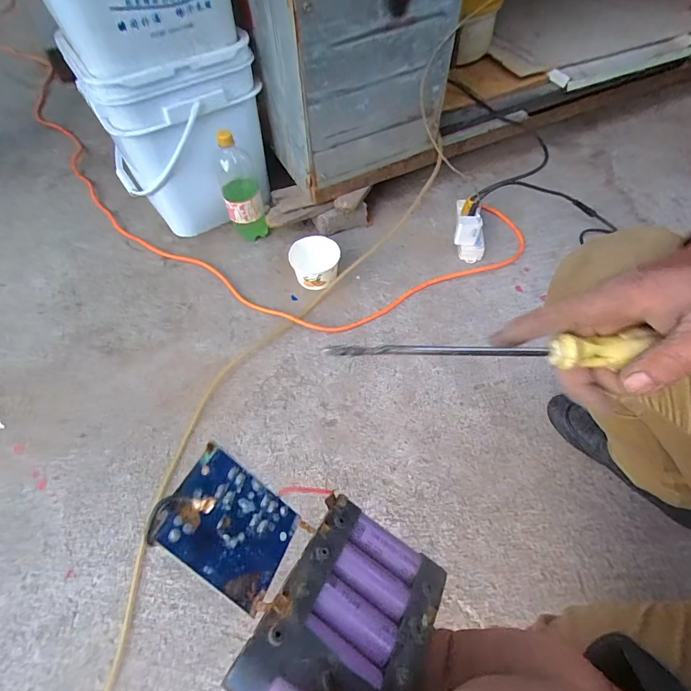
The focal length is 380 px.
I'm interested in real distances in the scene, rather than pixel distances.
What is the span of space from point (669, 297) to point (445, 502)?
1.480 ft

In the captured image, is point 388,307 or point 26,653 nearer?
point 26,653

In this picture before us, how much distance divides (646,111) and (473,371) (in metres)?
1.025

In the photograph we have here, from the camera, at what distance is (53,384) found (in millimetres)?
702

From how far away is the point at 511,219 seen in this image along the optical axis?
915mm

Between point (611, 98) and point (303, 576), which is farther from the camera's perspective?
point (611, 98)

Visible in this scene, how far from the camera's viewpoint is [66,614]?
52.3cm

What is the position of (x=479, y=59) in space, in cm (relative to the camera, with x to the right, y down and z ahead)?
(35.7, -75.9, 101.7)

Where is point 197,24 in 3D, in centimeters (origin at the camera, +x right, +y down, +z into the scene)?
(-23.7, -51.4, 61.3)

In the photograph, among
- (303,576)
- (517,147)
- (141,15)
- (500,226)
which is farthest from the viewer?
(517,147)

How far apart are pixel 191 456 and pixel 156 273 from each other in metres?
0.439

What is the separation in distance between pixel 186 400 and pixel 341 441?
11.53 inches

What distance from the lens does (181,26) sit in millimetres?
607

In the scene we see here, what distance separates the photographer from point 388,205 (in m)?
0.929

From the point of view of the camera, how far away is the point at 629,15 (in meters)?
1.198

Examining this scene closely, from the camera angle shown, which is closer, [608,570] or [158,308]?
[608,570]

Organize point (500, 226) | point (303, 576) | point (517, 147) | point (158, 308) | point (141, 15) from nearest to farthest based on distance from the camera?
1. point (303, 576)
2. point (141, 15)
3. point (158, 308)
4. point (500, 226)
5. point (517, 147)

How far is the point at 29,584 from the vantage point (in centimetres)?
54.2

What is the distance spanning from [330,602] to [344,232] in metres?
0.812

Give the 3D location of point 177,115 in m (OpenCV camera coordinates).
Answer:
(-0.305, -0.417, 0.693)

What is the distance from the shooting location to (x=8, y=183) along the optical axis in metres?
1.012

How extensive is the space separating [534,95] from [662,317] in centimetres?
99.9

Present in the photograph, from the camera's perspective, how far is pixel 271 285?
82.2 centimetres
